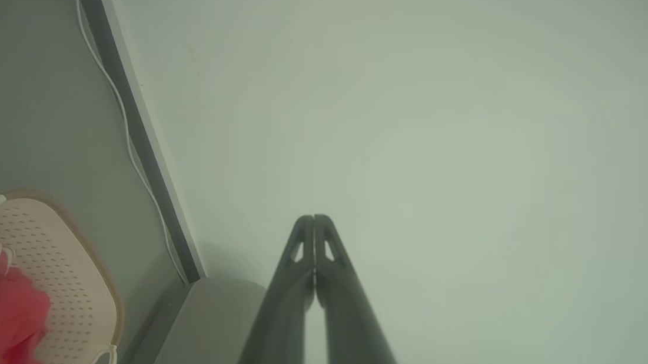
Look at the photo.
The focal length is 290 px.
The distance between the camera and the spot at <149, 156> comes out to 76 centimetres.
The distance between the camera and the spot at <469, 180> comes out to 77 centimetres.
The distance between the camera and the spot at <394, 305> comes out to 98 centimetres.
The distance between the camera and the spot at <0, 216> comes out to 35 centimetres.
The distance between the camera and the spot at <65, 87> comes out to 55 centimetres.
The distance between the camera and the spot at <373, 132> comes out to 72 centimetres.
